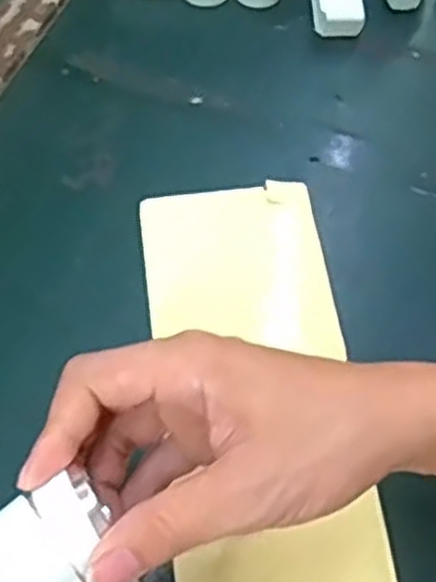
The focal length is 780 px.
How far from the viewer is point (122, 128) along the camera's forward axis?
1.692ft

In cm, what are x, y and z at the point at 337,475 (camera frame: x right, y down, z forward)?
(4.5, 6.7, 30.0)

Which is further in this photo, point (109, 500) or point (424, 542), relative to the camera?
point (424, 542)

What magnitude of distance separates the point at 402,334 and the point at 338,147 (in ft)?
0.442

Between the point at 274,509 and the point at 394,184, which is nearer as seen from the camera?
the point at 274,509

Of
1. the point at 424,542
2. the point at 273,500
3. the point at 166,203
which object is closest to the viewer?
the point at 273,500

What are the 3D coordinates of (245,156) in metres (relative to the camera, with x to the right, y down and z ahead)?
(0.018, -0.089, 0.510)

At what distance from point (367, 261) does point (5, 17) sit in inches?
12.35

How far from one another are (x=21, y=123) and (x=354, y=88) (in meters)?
0.229

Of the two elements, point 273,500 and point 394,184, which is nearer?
point 273,500

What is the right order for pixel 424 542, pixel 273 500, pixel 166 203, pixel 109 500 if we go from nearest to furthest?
pixel 273 500 → pixel 109 500 → pixel 424 542 → pixel 166 203

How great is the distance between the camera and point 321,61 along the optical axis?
0.549 metres

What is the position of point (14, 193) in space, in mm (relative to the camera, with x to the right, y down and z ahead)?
(-128, -63, 501)

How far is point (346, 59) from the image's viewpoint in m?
0.544

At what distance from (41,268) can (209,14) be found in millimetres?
231

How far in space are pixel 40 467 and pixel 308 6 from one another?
15.51 inches

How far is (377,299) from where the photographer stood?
1.533ft

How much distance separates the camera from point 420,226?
19.33 inches

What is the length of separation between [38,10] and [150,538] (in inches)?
15.91

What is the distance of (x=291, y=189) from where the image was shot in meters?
0.489

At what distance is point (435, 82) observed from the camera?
0.527 metres

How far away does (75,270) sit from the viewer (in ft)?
1.561

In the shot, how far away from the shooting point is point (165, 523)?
0.297 metres
